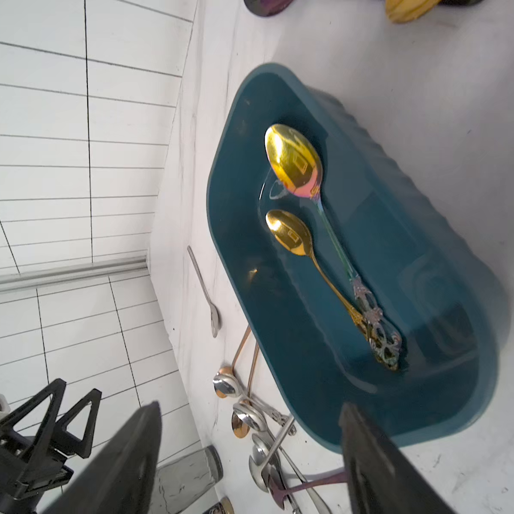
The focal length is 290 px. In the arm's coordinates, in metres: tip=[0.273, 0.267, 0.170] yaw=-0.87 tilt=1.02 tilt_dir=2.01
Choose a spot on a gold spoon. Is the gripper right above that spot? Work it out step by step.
Gold spoon: pixel (239, 427)
Going straight down, the gripper lands at: (464, 313)
Offset right in the image ≈ -0.235 m
Offset up in the image ≈ -0.249 m
Image right, in the arm's axes = (cos(yaw), sin(yaw)) = (cos(-0.87), sin(-0.87)) = (0.645, -0.764)
Image up, in the arm's axes = (-sin(yaw), cos(yaw)) = (0.764, 0.645)
Move = offset right × image right + offset up × image up = -0.235 × (0.645, -0.764) + (-0.249) × (0.764, 0.645) = (-0.342, 0.019) m
New position = tip + move = (0.273, 0.267) + (-0.342, 0.019) = (-0.069, 0.286) m
Length of the move = √((-0.342)² + 0.019²) = 0.343 m
Lined up (within 0.02 m)? 0.343 ≥ 0.02, so no
